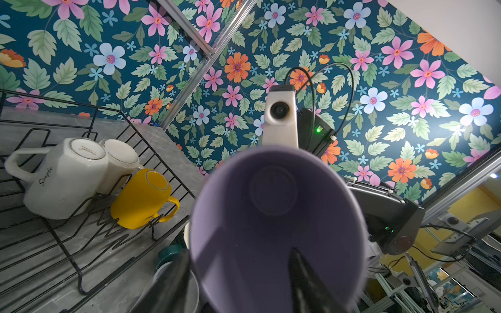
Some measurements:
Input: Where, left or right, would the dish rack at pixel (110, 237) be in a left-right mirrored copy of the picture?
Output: Right
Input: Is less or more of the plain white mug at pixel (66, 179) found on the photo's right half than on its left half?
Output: Less
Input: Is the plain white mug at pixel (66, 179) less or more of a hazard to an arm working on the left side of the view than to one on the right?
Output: More
